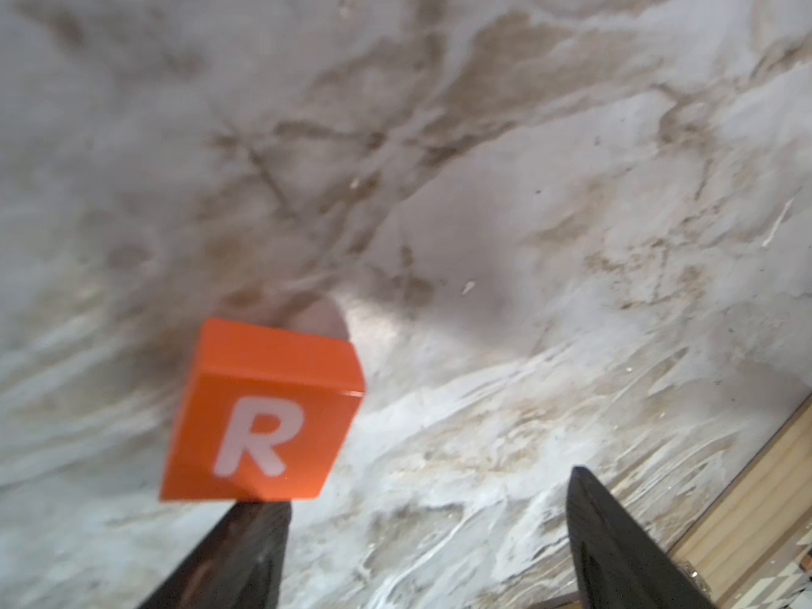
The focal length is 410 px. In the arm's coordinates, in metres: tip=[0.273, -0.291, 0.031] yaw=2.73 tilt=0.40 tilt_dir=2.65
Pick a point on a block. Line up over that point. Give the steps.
Block: pixel (273, 392)
Spot straight below the gripper: (401, 430)
Offset right in the picture ~ -0.027 m
Offset up in the picture ~ 0.037 m
Picture right, in the arm's axes = (cos(yaw), sin(yaw)) = (cos(2.73), sin(2.73)) = (-0.916, 0.400)
Picture up, in the arm's axes = (-sin(yaw), cos(yaw)) = (-0.400, -0.916)
Move = offset right * picture right + offset up * picture up = -0.027 * (-0.916, 0.400) + 0.037 * (-0.400, -0.916) = (0.010, -0.045) m
Goal = tip + move = (0.273, -0.291) + (0.010, -0.045) = (0.283, -0.336) m
Length of the move = sqrt(0.010**2 + (-0.045)**2) = 0.046 m
Lined up already (within 0.02 m)? 0.046 >= 0.02, so no
